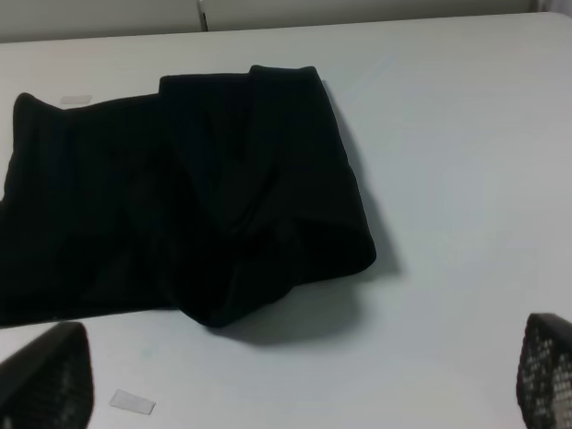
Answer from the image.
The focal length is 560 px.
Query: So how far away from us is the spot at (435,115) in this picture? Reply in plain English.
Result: The camera is 0.561 m from the spot at (435,115).
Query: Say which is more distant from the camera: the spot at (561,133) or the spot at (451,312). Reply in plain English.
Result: My answer is the spot at (561,133).
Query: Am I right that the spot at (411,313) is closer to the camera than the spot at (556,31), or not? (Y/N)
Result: Y.
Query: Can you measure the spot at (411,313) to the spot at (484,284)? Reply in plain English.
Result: About 0.063 m, straight-line.
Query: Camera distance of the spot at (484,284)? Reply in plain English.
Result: 0.431 m.
